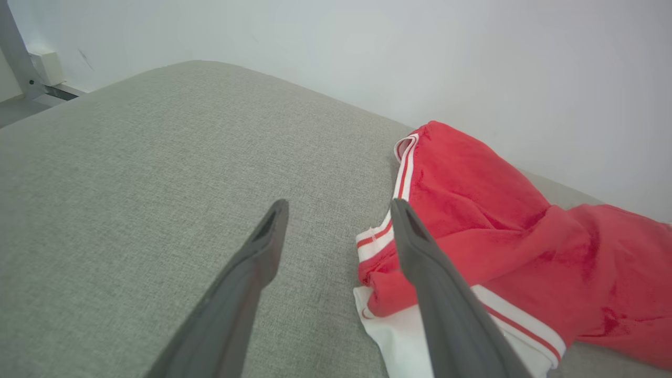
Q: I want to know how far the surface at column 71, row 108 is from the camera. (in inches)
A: 9.4 in.
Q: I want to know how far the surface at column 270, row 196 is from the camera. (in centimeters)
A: 20.7 cm.
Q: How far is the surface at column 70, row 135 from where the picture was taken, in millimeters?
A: 211 mm.
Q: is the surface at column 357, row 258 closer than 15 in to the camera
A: Yes.
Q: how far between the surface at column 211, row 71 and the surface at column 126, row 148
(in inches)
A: 8.5 in.
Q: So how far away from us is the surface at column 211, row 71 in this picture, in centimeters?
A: 37.0 cm.
